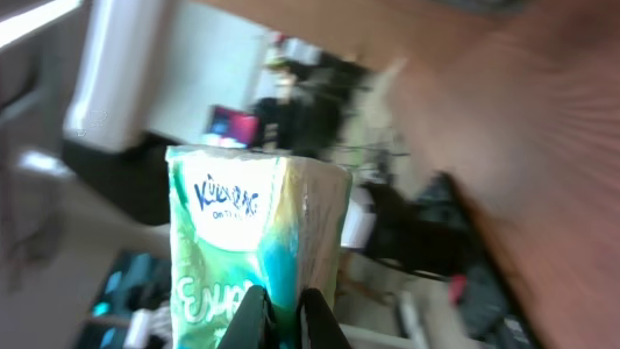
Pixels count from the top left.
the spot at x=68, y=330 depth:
3959 millimeters
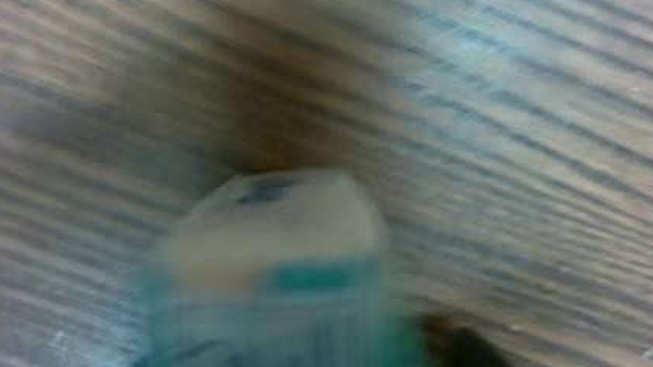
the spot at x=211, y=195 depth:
92 millimeters
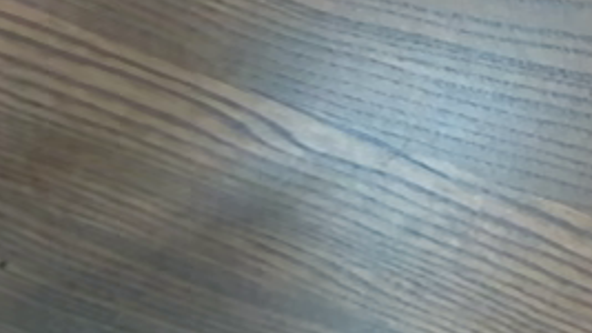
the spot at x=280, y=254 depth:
293 millimeters
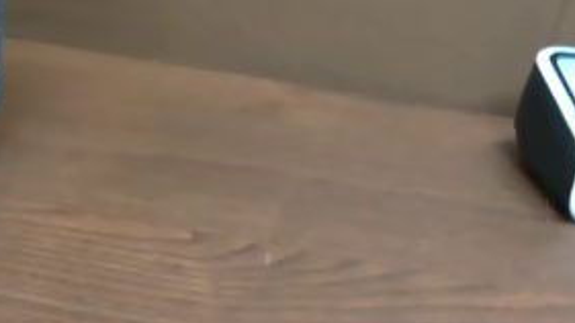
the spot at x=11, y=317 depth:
324 millimeters
